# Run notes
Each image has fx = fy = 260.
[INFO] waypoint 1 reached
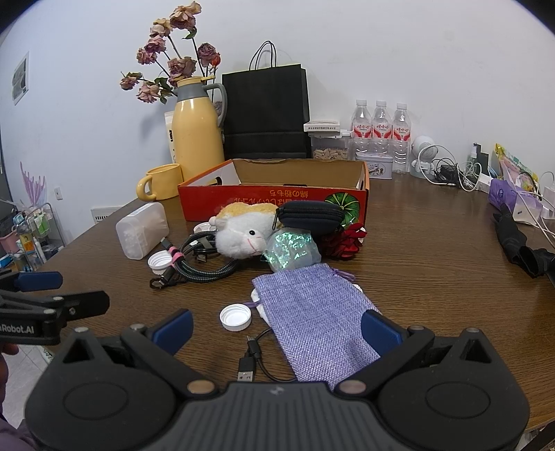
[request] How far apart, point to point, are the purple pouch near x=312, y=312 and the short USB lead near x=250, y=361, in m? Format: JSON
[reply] {"answer_m": 0.072}
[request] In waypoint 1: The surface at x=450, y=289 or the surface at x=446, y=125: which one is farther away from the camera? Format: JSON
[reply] {"answer": "surface at x=446, y=125"}
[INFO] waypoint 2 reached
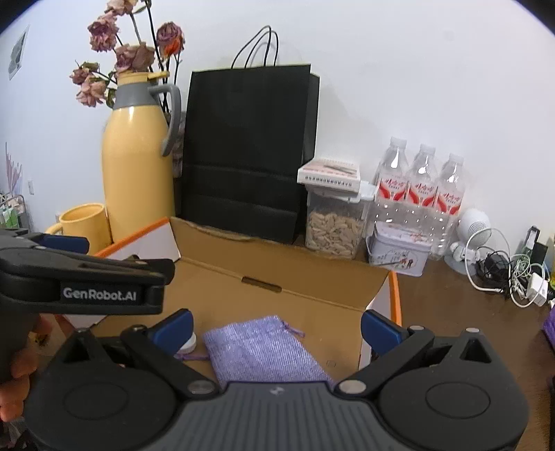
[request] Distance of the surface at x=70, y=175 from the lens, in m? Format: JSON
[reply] {"answer_m": 0.783}
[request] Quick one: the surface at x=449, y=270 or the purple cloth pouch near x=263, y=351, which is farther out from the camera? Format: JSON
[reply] {"answer": "surface at x=449, y=270"}
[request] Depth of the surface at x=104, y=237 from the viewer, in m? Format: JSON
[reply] {"answer_m": 0.390}
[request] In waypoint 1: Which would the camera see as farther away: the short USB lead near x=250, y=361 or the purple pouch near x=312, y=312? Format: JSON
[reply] {"answer": "purple pouch"}
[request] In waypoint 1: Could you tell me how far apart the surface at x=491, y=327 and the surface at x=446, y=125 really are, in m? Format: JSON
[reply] {"answer_m": 0.726}
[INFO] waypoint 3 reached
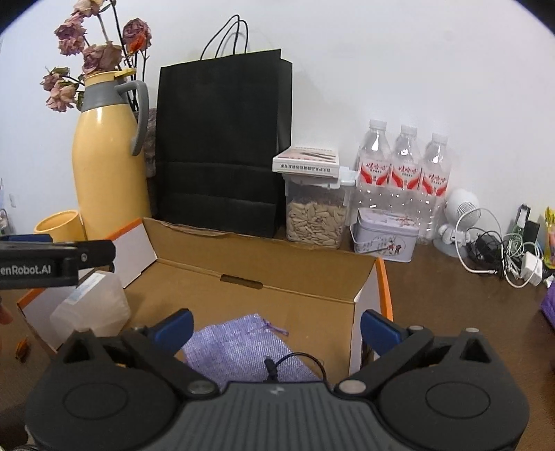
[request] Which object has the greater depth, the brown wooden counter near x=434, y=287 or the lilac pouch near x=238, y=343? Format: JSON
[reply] {"answer": "brown wooden counter"}
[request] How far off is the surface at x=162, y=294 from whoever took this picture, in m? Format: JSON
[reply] {"answer_m": 0.304}
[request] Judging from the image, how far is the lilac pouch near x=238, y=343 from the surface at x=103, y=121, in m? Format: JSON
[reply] {"answer_m": 0.385}
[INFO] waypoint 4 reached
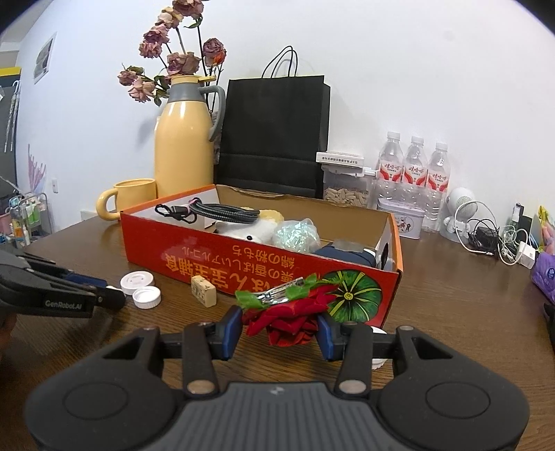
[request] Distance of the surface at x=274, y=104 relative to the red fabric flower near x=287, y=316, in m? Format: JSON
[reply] {"answer_m": 0.548}
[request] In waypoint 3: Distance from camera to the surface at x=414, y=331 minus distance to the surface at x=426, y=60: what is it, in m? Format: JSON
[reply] {"answer_m": -0.253}
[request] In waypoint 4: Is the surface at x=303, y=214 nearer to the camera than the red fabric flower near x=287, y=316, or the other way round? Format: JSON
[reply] {"answer": "red fabric flower near x=287, y=316"}
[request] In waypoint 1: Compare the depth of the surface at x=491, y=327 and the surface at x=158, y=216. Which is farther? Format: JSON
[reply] {"answer": "surface at x=158, y=216"}
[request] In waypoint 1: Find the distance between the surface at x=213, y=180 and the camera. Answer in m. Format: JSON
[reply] {"answer_m": 0.538}
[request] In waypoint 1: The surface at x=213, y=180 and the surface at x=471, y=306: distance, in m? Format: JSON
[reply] {"answer_m": 0.525}
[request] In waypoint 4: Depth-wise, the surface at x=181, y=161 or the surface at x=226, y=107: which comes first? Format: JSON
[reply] {"answer": "surface at x=181, y=161"}
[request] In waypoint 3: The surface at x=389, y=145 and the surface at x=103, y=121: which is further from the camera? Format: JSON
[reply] {"answer": "surface at x=389, y=145"}
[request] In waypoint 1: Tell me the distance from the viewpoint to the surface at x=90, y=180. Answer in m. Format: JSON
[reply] {"answer_m": 1.094}
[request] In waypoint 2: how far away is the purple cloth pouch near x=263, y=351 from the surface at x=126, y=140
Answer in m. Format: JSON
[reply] {"answer_m": 0.377}
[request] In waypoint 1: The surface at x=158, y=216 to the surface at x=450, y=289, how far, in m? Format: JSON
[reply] {"answer_m": 0.434}
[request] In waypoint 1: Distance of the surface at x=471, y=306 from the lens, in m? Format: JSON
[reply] {"answer_m": 0.227}
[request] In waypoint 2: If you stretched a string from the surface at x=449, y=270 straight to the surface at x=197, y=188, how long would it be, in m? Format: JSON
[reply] {"answer_m": 0.548}
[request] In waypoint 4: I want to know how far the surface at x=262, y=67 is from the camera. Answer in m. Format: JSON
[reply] {"answer_m": 0.593}
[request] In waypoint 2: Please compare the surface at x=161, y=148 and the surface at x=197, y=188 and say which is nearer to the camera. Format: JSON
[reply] {"answer": "surface at x=161, y=148"}
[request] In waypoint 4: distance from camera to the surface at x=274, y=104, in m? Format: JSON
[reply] {"answer_m": 0.530}
